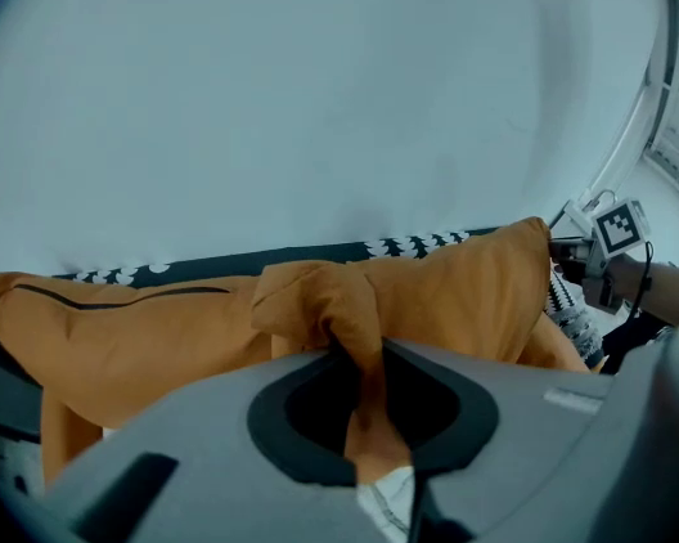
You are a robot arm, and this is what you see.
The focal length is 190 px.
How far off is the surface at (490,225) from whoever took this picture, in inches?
19.0in

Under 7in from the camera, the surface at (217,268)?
no

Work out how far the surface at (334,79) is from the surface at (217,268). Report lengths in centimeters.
30.7cm

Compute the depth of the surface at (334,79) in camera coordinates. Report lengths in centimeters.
14.8cm

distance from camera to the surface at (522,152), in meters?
0.281m

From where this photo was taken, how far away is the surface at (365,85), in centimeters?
15.9cm

